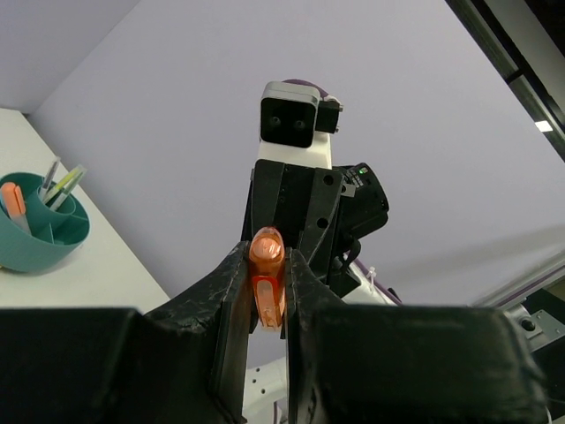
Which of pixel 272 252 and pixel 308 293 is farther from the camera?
pixel 272 252

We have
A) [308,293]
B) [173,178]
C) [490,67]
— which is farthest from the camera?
[173,178]

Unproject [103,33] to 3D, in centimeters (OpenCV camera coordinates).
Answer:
(-40.4, -41.2, 77.6)

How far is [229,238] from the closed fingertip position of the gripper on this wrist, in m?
0.699

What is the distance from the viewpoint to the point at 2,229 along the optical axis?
0.483 m

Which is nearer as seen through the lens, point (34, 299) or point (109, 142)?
point (34, 299)

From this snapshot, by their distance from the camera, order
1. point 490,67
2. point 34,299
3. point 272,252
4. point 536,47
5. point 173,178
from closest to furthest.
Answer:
point 272,252 → point 34,299 → point 490,67 → point 173,178 → point 536,47

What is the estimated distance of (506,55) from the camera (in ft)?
6.370

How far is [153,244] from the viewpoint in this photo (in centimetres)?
86.0

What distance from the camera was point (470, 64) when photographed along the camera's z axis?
69.3 centimetres

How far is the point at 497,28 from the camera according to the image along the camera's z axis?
192.5 cm

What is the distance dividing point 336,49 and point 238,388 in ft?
2.479

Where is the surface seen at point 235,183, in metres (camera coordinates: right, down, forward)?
(-0.110, -0.075, 0.812)

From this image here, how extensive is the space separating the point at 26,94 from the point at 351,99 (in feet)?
2.405

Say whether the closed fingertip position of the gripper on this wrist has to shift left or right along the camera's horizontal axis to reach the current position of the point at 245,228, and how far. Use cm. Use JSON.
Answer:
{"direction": "left", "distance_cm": 2.1}

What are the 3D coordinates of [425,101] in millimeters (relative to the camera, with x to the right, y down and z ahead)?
(299, -237, 717)

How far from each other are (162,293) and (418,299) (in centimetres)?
59.6

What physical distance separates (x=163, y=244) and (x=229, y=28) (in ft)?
1.712

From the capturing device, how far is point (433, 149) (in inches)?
28.79

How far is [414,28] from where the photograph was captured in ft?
2.289

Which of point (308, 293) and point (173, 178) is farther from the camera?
point (173, 178)

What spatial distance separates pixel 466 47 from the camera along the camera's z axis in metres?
0.689

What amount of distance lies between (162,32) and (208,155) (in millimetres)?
291

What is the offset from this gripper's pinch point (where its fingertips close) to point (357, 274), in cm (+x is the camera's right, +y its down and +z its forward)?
(9.7, 5.5, 27.2)

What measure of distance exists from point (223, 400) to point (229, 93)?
0.777m

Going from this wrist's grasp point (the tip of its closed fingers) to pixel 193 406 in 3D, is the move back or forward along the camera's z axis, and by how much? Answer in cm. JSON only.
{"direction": "back", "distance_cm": 8.7}

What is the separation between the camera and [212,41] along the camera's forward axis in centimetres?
76.2
